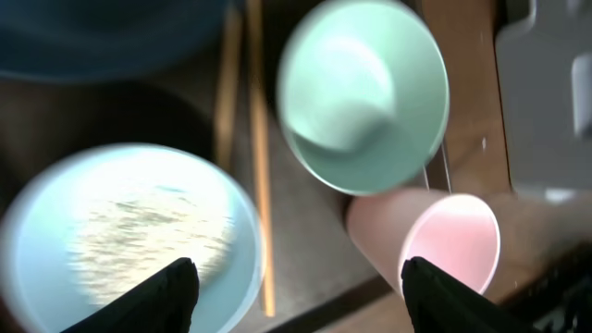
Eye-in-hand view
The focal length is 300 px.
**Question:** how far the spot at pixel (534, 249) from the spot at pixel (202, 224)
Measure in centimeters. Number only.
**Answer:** 36.3

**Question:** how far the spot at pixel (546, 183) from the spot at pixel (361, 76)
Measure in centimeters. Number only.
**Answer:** 21.4

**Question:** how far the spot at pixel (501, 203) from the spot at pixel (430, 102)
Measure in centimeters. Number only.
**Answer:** 18.0

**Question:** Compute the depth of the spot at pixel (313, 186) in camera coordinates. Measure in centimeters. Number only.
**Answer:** 23.5

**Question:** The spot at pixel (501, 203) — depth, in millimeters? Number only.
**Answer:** 309

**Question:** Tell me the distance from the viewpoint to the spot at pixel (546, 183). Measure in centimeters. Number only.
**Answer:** 28.3

